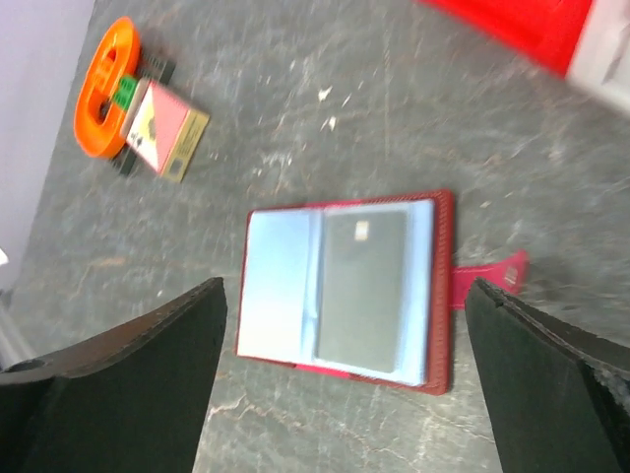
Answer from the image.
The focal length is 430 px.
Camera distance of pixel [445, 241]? About 0.212 metres.
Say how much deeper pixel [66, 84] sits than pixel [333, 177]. About 0.416 metres.
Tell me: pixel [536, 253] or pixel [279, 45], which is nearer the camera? Pixel [536, 253].
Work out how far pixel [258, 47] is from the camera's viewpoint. About 0.352 metres.
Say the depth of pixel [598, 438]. About 0.067 metres.
